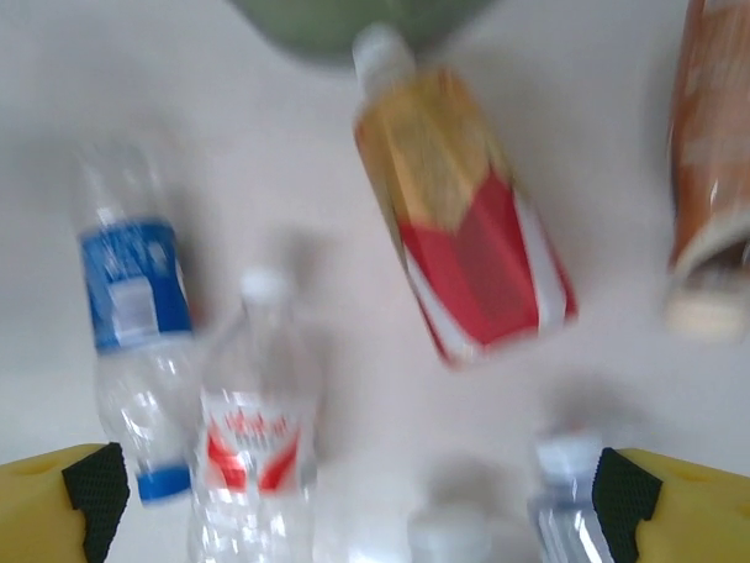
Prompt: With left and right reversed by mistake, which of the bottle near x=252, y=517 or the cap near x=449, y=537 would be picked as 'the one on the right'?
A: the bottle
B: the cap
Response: A

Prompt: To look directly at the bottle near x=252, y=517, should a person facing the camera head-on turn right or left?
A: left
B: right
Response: B

